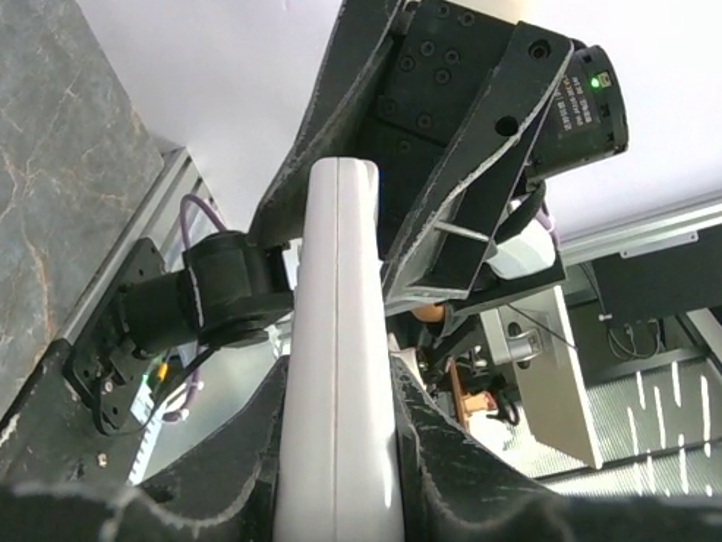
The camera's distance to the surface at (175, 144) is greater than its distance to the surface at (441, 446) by 27 inches.
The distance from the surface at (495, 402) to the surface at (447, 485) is 149 inches.
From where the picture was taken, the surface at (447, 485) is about 3 inches away.
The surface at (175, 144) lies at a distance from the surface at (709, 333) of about 166 inches.
